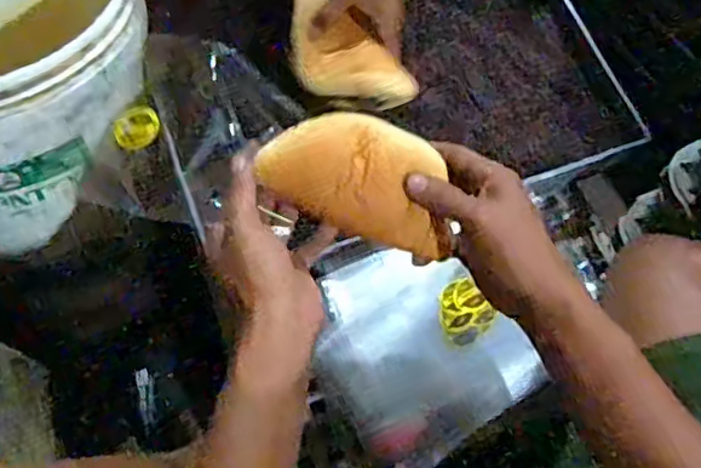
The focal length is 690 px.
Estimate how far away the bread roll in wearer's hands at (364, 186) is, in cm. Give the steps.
Opposite edges: (253, 168), (449, 231)
Real size ≈ 14.6 cm
Size in pixels = √((449 - 253)² + (231 - 168)²) = 206 px
Depth = focal length · real size / size in pixels = 690 · 14.6 / 206 = 48.9 cm
